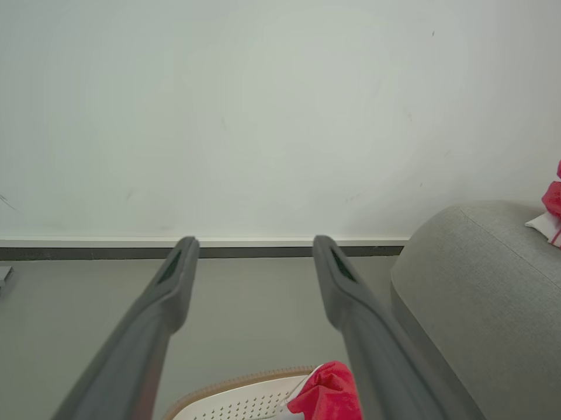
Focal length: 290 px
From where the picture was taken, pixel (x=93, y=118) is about 51.1 cm away.
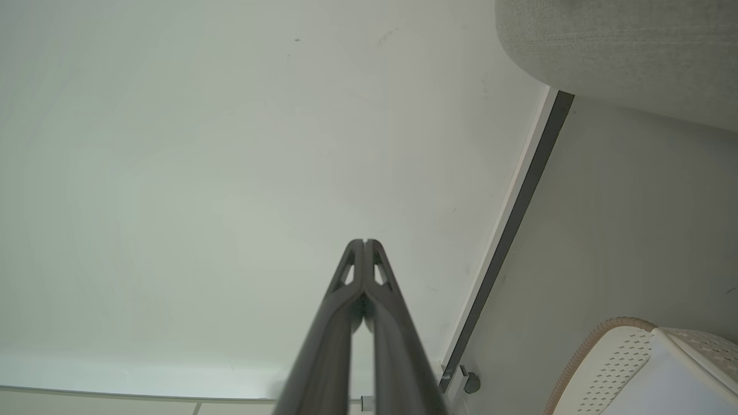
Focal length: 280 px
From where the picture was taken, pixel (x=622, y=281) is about 48.1 cm away.
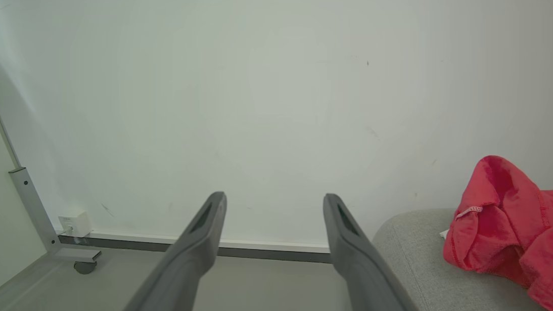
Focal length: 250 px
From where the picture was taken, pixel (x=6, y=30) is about 72.5 cm away.
